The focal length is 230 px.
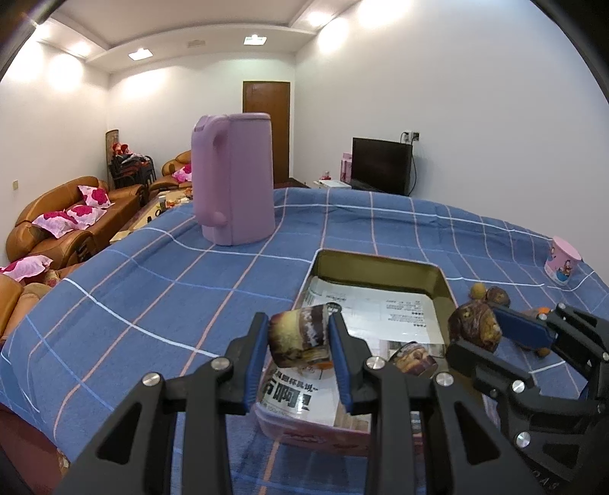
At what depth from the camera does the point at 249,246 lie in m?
0.366

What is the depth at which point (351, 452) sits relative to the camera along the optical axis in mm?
105

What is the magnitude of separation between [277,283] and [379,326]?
12.9 centimetres

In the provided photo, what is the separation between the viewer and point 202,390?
0.203 feet

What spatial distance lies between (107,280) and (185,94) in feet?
14.051

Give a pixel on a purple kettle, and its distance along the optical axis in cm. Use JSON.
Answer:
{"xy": [234, 179], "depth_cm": 32.6}

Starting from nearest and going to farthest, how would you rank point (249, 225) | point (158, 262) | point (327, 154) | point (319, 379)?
1. point (319, 379)
2. point (158, 262)
3. point (249, 225)
4. point (327, 154)

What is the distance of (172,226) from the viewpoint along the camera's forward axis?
375 millimetres

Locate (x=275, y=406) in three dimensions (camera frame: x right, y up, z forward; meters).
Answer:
(-0.016, -0.102, 0.139)

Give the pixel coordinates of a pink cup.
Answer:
(562, 265)

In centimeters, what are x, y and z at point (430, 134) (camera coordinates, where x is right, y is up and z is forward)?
(94.0, 89.1, 127.5)

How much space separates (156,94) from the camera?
269.2cm

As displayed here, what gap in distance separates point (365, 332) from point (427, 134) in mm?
1702

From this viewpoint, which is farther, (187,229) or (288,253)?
(187,229)

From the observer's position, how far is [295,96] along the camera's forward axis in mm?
3493

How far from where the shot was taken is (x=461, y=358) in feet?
0.296

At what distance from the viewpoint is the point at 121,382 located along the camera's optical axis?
0.136 metres

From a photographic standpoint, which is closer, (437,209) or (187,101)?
(437,209)

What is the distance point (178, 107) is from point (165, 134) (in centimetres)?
53.0
